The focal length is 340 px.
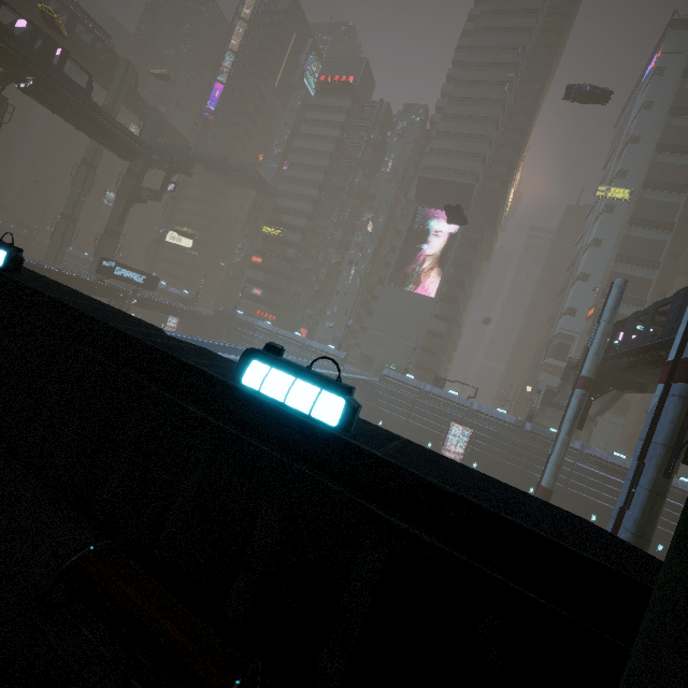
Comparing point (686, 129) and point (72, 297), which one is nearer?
point (72, 297)

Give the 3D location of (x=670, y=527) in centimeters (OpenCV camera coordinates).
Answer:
(3174, 1783, 3347)

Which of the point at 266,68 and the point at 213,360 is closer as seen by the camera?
the point at 213,360

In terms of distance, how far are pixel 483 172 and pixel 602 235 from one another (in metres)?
22.0

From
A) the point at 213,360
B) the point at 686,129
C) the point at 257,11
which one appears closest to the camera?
the point at 213,360

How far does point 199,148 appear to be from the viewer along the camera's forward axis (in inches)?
2729

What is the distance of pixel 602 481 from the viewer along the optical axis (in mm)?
35781

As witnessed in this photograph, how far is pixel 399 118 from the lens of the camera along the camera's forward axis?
2507 inches

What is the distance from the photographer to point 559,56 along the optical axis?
211 feet

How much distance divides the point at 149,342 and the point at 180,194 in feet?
255

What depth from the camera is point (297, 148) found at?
221 feet

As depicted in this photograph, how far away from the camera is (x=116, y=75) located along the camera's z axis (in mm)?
53250

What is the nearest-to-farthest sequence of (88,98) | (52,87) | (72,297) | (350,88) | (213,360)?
1. (213,360)
2. (72,297)
3. (52,87)
4. (88,98)
5. (350,88)

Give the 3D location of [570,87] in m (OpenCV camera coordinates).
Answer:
(23.97, -27.16, 36.44)

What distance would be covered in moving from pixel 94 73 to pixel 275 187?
31992 millimetres

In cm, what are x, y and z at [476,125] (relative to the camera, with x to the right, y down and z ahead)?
(2079, -3426, 5388)

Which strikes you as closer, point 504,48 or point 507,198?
point 504,48

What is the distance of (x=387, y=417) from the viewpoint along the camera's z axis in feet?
146

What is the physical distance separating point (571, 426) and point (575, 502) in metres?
16.7

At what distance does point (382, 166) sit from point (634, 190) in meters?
41.1

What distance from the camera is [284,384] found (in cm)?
323

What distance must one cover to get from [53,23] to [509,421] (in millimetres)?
63338

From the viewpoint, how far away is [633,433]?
62031mm
